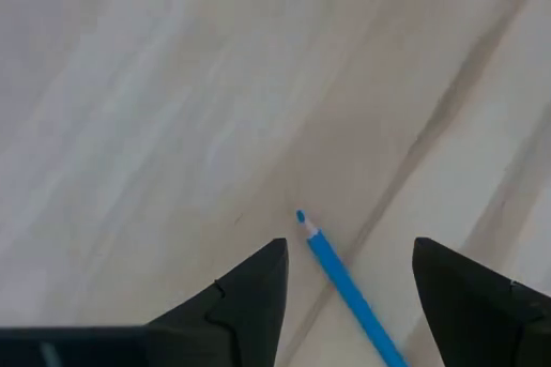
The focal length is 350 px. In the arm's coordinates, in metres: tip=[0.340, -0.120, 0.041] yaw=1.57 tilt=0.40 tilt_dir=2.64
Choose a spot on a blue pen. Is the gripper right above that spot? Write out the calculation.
Blue pen: at (327, 258)
Where the gripper would land: (325, 239)
Error right in the image ≈ 0.001 m
Error up in the image ≈ -0.008 m
Image right, in the arm's axes = (cos(yaw), sin(yaw)) = (cos(1.57), sin(1.57)) = (0.001, 1.000)
Image up, in the arm's axes = (-sin(yaw), cos(yaw)) = (-1.000, 0.001)
Move = error right · image right + error up · image up = 0.001 · (0.001, 1.000) + (-0.008) · (-1.000, 0.001) = (0.008, 0.001) m
Target = tip + move = (0.340, -0.120) + (0.008, 0.001) = (0.348, -0.119) m
Distance to move = √(0.008² + 0.001²) = 0.008 m
Lined up (within 0.02 m)? 0.008 < 0.02, so yes
